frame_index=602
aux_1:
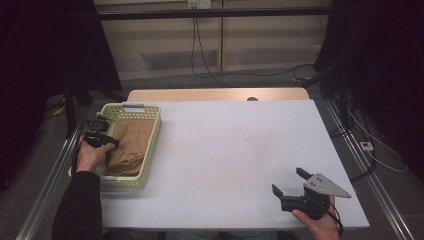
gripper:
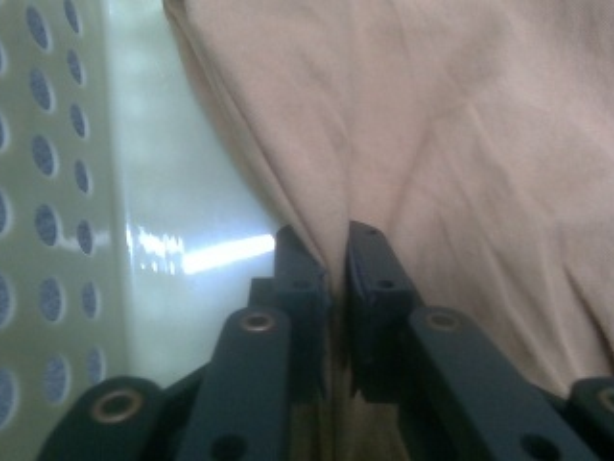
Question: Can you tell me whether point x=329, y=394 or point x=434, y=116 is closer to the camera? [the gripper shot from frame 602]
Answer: Point x=329, y=394

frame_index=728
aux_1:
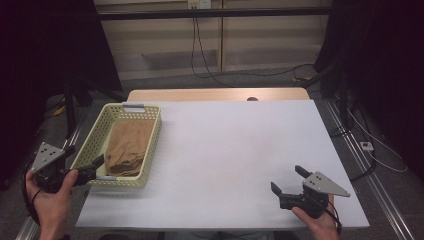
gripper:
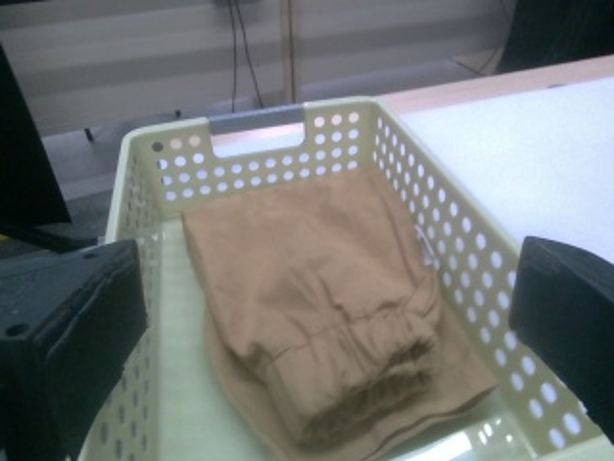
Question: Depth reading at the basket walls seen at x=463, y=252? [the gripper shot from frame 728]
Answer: 10.0in

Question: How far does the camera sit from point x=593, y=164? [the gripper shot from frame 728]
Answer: 16.5in

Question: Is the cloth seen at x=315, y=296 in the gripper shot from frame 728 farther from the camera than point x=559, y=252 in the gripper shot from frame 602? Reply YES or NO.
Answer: YES

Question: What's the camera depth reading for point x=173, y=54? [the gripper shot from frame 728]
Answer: 52.3in

